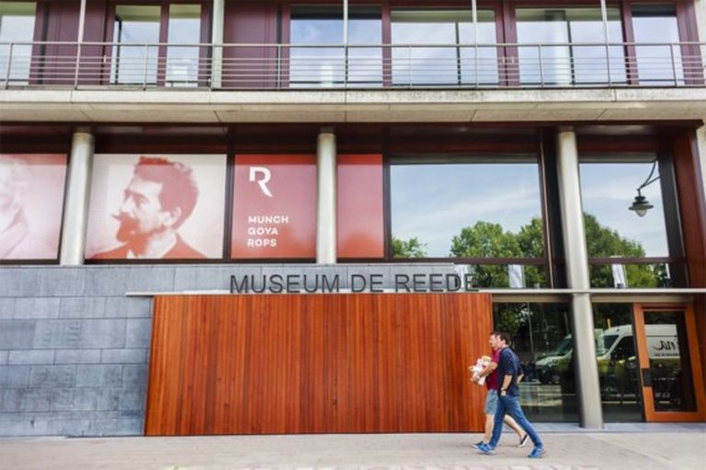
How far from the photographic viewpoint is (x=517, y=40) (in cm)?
1179

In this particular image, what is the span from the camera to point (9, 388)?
963cm

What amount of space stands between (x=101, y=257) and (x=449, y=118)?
7.60 meters

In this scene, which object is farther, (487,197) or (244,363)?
(487,197)

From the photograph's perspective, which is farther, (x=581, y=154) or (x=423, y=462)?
(x=581, y=154)

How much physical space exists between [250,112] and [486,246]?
554 cm

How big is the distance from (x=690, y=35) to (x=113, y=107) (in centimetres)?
1228

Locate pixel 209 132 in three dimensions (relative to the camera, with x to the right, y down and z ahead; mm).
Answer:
(-3044, -2159, 11312)

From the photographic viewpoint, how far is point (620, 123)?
36.2 ft

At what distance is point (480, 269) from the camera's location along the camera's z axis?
10875mm

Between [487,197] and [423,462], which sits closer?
[423,462]

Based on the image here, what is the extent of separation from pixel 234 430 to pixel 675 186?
1021 cm

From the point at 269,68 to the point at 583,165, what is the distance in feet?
23.1

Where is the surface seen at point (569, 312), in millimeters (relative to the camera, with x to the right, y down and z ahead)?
(4312, 1538, 10648)

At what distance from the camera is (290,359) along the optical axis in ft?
31.8

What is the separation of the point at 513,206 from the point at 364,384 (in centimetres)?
492

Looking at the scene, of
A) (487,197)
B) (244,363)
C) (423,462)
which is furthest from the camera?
(487,197)

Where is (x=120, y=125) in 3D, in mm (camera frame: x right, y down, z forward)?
(-4772, -2249, 10992)

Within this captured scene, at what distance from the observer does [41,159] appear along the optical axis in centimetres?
1114

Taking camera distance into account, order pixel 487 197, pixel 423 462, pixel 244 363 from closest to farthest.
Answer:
pixel 423 462
pixel 244 363
pixel 487 197

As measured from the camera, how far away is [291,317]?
32.2 feet

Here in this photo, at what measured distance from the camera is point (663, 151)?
11602mm

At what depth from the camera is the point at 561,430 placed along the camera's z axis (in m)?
9.78
